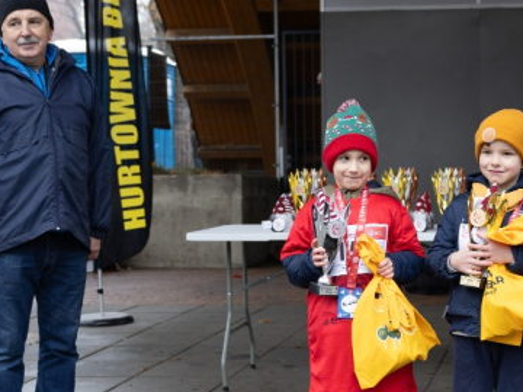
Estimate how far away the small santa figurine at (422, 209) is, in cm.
722.3
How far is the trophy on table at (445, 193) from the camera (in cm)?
734.8
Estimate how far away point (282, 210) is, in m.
7.156
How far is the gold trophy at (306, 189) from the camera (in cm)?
715.2
